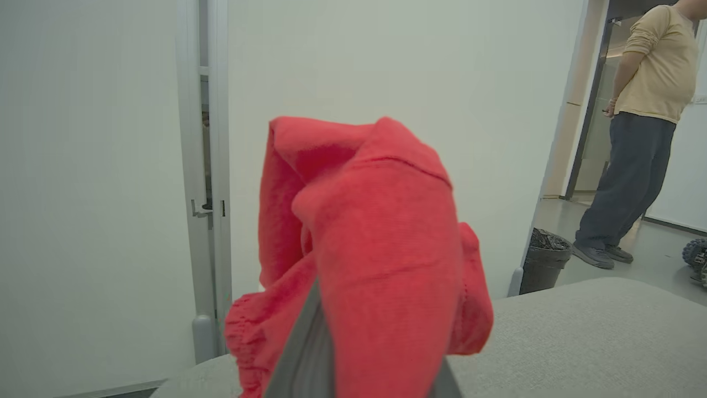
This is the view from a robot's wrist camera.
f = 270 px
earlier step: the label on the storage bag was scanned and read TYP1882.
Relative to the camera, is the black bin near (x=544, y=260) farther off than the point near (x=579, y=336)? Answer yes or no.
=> yes
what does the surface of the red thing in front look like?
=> it looks like soft fabric with folds and a stitched seam.
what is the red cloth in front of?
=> the pale white panels
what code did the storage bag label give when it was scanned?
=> the storage bag label read TYP1882.
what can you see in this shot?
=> red cloth, gripper, pale panels, a bin, a person standing, a pale surface
